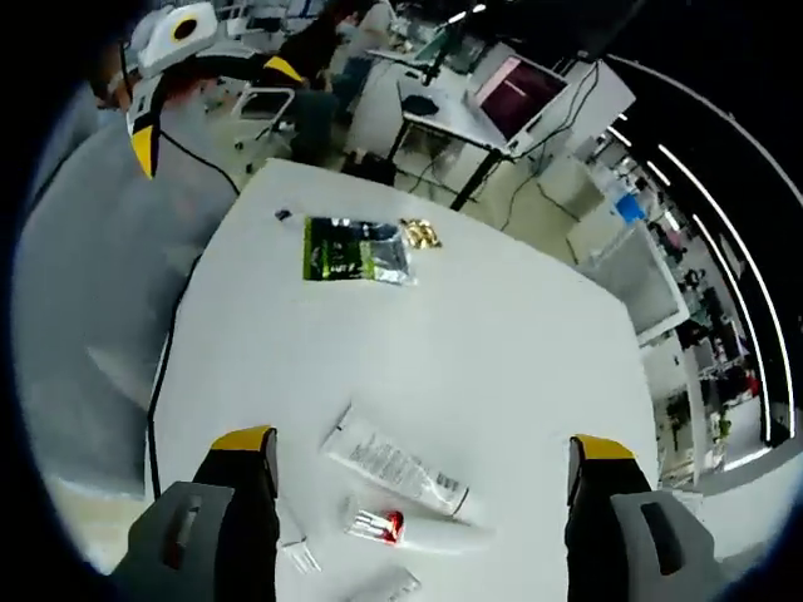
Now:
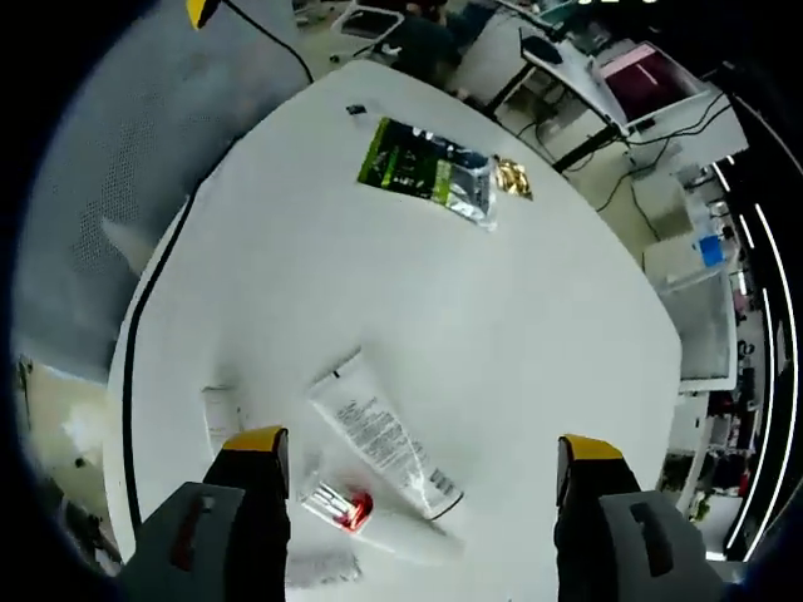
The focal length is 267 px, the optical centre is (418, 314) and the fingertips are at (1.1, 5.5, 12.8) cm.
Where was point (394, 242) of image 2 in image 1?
[346, 319]
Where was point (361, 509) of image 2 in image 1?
[396, 522]
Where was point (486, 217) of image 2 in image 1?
[408, 276]
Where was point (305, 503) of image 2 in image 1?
[350, 530]
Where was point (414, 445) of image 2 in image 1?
[414, 460]
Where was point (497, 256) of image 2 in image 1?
[427, 304]
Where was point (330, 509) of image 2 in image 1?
[372, 530]
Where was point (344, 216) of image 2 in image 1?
[301, 309]
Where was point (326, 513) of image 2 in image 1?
[369, 533]
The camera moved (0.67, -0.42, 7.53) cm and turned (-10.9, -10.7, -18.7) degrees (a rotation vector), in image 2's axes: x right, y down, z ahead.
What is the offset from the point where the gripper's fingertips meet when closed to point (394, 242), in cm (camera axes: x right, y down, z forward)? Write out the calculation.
Match in image 1: (346, 319)
Lens distortion: too large to triangulate
Depth ≈ 23.3 cm
Right of the camera ≈ -2.1 cm
Down from the camera ≈ -6.5 cm
Offset = (right, down, depth) − fingertips = (-2.1, -6.5, 23.3) − (1.1, 5.5, 12.8) = (-3.2, -12.0, 10.5) cm
Between the fingers? no
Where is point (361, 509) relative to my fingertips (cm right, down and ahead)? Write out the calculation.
Match in image 1: (396, 522)
Lens distortion: large, but it mostly cancels out here
Corrected for the turn = (396, 522) rotated by (10.9, 10.7, 18.7) degrees = (395, 440)
Shift in y = 440 − 509 = -69 px
Pixels from centre = 440 − 314 = 126 px
Depth = (focal length × move down − pixels from centre × move ahead) ÷ shift = (267 × (-0.42) − 126 × 7.53) ÷ (-69) = (-112.14 − 948.78) ÷ (-69) = -1060.92 ÷ (-69) = 15.4 cm
Right of the camera ≈ -4.1 cm
Down from the camera ≈ 14.4 cm
Offset = (right, down, depth) − fingertips = (-4.1, 14.4, 15.4) − (1.1, 5.5, 12.8) = (-5.2, 8.9, 2.6) cm
Between the fingers? no
